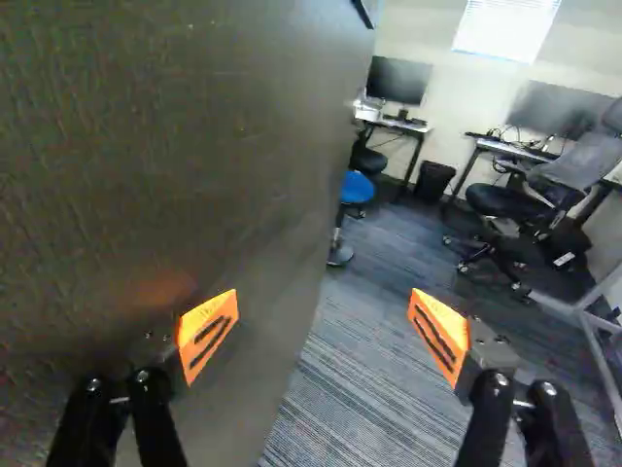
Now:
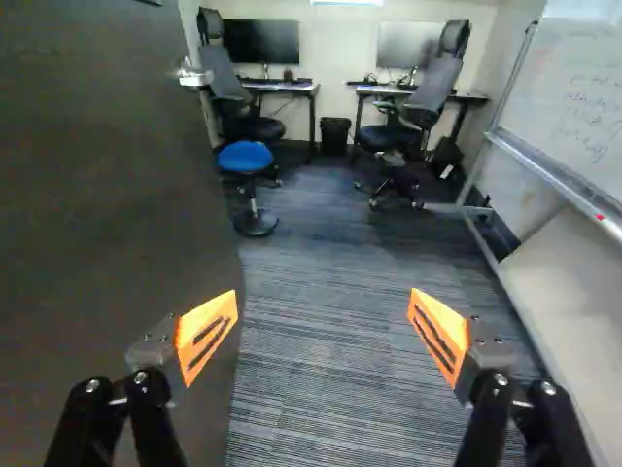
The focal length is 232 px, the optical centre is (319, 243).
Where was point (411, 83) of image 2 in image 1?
[544, 149]
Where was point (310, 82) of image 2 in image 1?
[424, 124]
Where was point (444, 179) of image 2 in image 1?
[558, 267]
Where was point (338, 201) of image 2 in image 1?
[420, 253]
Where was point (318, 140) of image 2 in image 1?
[412, 181]
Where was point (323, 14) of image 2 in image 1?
[461, 62]
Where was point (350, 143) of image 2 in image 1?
[447, 193]
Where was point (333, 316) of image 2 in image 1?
[391, 397]
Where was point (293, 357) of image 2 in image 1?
[333, 430]
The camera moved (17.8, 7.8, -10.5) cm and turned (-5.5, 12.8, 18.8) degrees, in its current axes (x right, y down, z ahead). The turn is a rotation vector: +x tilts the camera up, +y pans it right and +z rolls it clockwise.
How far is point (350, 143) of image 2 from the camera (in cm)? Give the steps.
Same point in image 1: (447, 193)
Lens distortion: small
Without the rotation = (447, 193) rotated by (5.5, -12.8, -18.8) degrees = (365, 146)
Shift in x = 365 - 350 = 15 px
Pixels from centre = 365 - 319 = 46 px
Depth = (focal length × move right - pixels from centre × move ahead) / shift = (232 × 17.8 - 46 × (-10.5)) / 15 = (4129.6 - (-483)) / 15 = 4612.6 / 15 = 307.5 cm
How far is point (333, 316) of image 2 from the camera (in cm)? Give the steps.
Same point in image 1: (391, 397)
Lens distortion: small
Without the rotation = (391, 397) rotated by (5.5, -12.8, -18.8) degrees = (373, 340)
Shift in x = 373 - 333 = 40 px
Pixels from centre = 373 - 319 = 54 px
Depth = (focal length × move right - pixels from centre × move ahead) / shift = (232 × 17.8 - 54 × (-10.5)) / 40 = (4129.6 - (-567)) / 40 = 4696.6 / 40 = 117.4 cm
